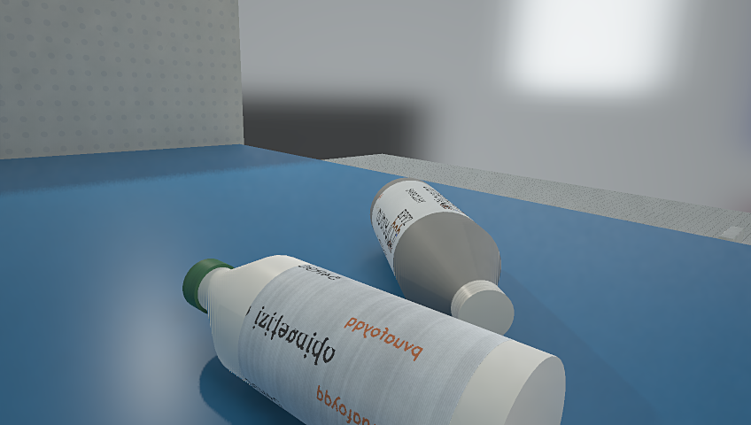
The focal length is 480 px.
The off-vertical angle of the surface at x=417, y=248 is 32°.
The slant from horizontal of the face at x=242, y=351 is 85°.
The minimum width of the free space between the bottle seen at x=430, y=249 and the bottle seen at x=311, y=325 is 3.0 centimetres.
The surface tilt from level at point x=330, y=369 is 64°.
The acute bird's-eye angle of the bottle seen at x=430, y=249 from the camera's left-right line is 82°.
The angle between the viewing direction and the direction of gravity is 76°.
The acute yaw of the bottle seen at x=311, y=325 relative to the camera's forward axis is 49°.
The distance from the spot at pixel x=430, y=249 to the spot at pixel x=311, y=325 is 11.7 centimetres.
